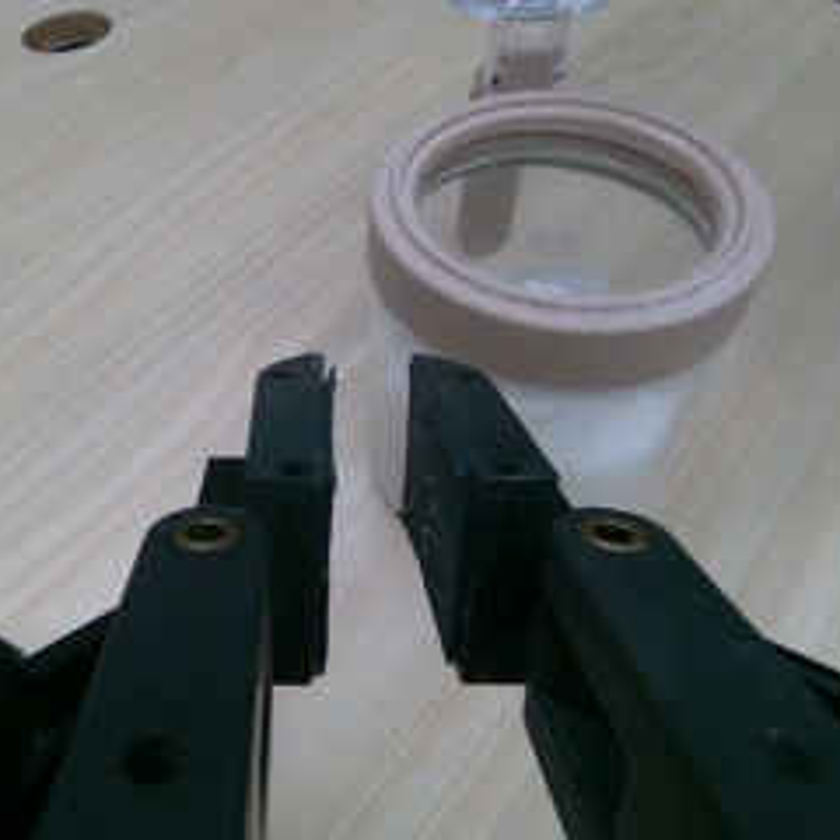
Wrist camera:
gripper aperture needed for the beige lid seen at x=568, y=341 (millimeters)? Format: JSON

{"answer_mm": 72}

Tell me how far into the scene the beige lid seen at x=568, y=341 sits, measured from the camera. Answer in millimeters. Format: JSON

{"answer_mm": 133}

